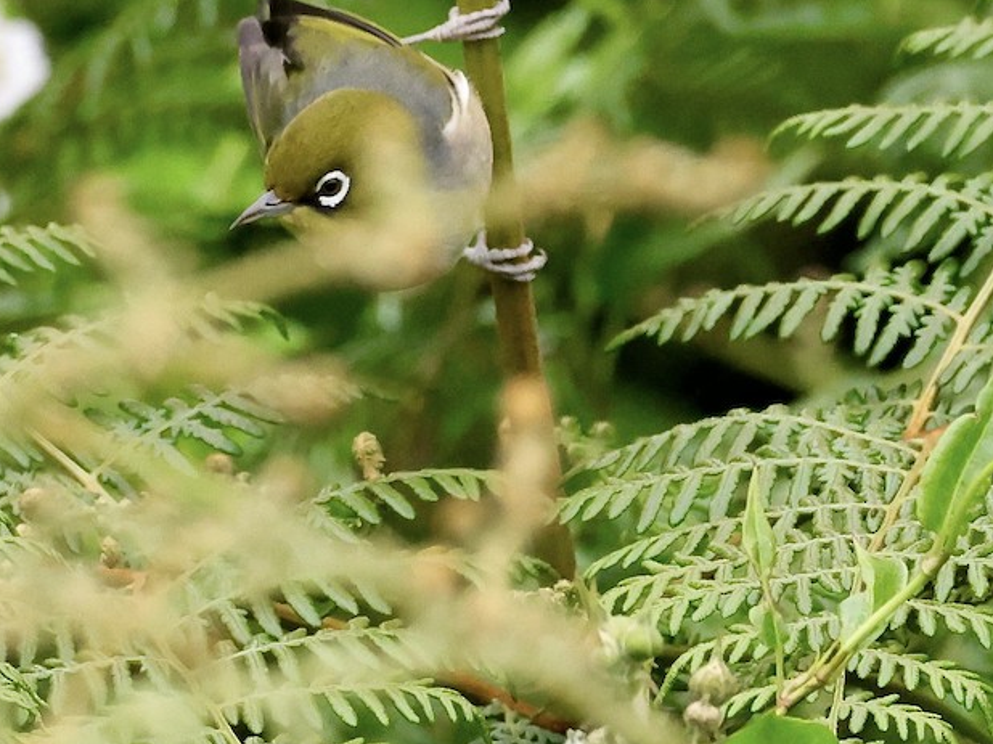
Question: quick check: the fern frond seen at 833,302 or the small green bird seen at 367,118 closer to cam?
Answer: Pretty sure it's the fern frond.

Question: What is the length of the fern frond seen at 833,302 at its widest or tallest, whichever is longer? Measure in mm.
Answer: Somewhere around 64 mm.

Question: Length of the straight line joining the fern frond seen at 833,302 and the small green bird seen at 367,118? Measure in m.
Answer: It comes to 0.129 m.

